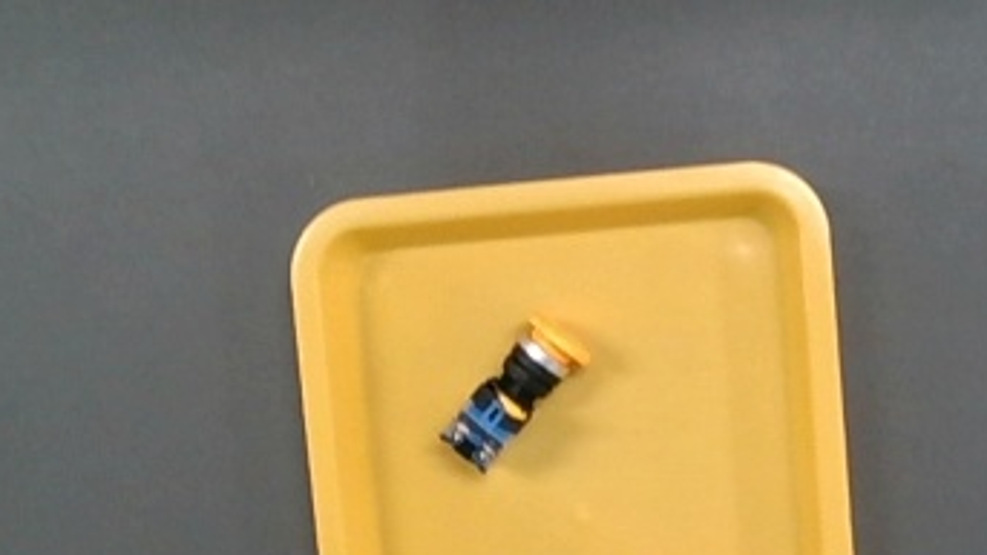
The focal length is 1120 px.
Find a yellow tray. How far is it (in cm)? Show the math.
Pixel: (686, 467)
Endpoints: (318, 539), (848, 491)
Apparent size = sqrt((848 - 318)^2 + (539 - 491)^2) = 532 px
True size: about 26.6 cm
Depth = focal length * true size / apparent size = 1120 * 26.6 / 532 = 56.0 cm
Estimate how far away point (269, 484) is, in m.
0.591
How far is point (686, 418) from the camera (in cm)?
57.0
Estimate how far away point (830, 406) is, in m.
0.550
